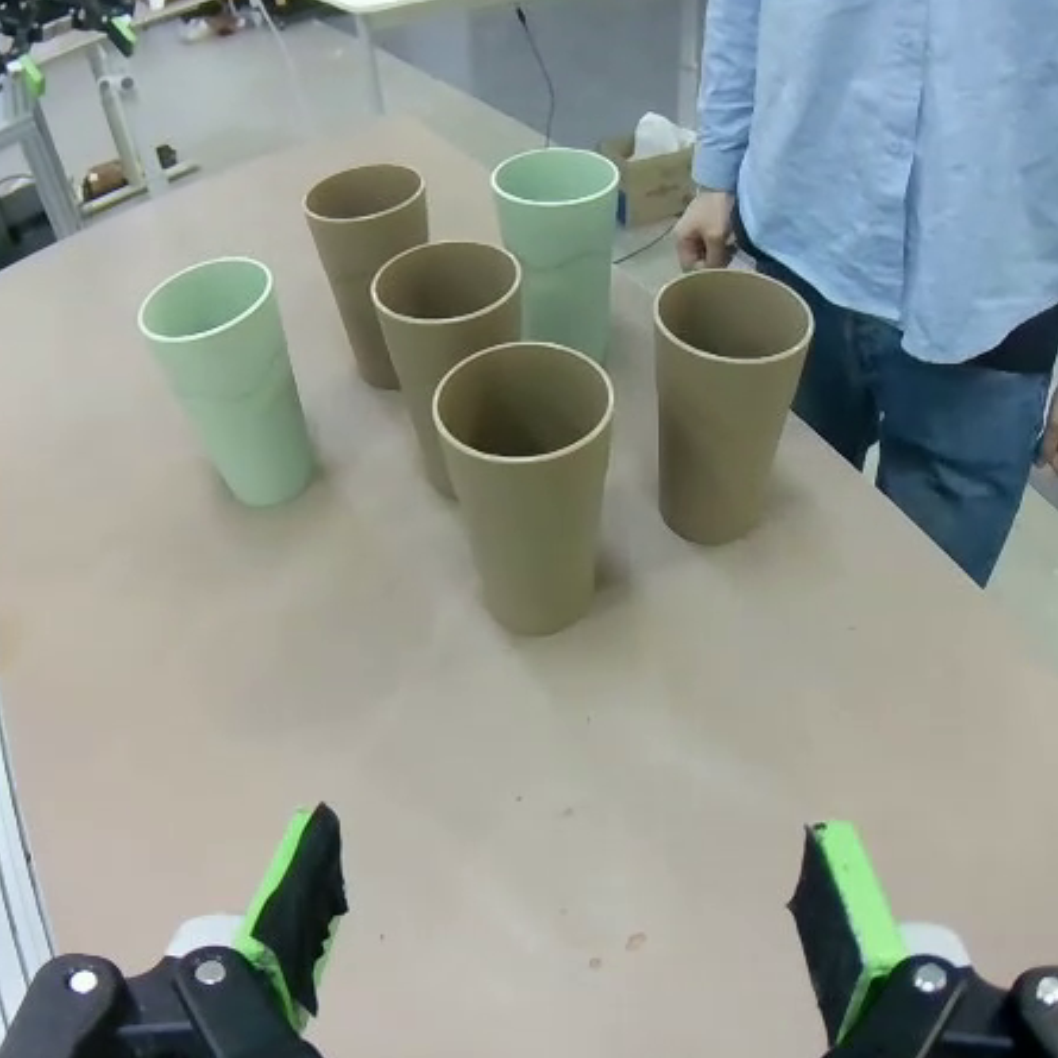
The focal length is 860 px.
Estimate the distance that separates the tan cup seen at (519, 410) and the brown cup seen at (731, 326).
5.5 inches

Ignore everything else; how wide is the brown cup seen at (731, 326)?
Looks like 2.8 inches.

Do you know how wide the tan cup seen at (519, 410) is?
Best guess: 2.8 inches.

